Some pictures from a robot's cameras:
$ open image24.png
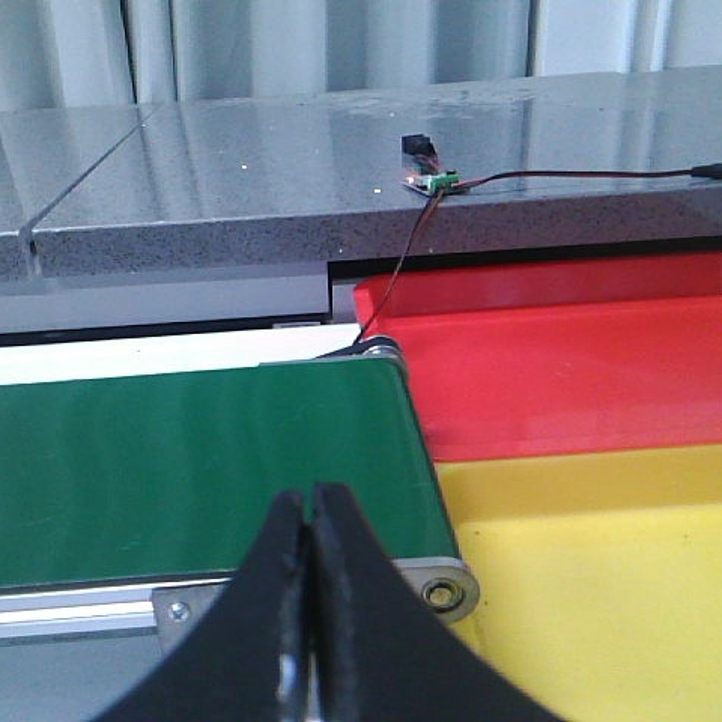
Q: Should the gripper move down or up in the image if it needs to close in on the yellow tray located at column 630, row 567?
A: down
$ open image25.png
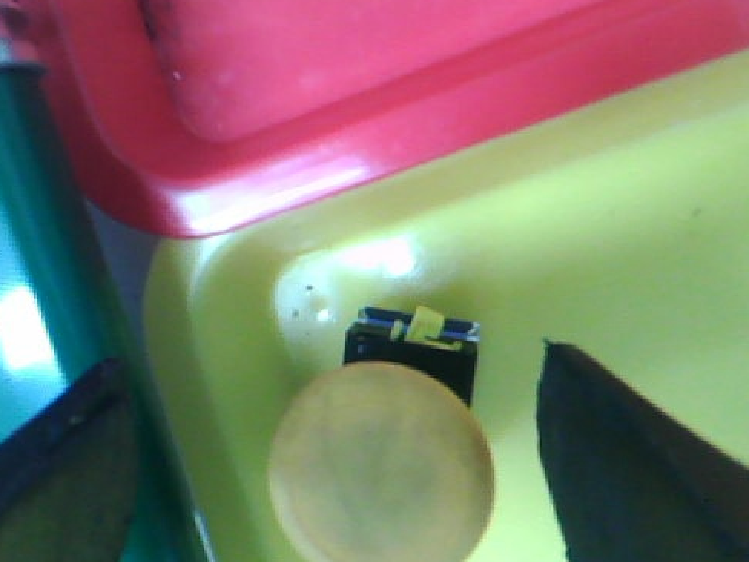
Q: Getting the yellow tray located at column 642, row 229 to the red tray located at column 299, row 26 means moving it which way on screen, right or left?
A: left
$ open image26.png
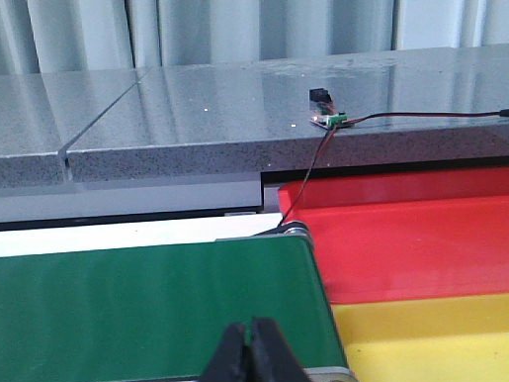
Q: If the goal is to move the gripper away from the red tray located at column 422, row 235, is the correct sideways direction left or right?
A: left
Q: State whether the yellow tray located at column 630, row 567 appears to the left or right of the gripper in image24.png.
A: right
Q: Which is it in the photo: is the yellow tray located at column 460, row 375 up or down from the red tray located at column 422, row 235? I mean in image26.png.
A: down
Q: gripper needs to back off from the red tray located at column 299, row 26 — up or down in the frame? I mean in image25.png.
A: down
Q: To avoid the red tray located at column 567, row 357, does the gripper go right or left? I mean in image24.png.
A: left
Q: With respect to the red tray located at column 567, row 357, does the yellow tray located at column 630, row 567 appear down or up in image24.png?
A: down
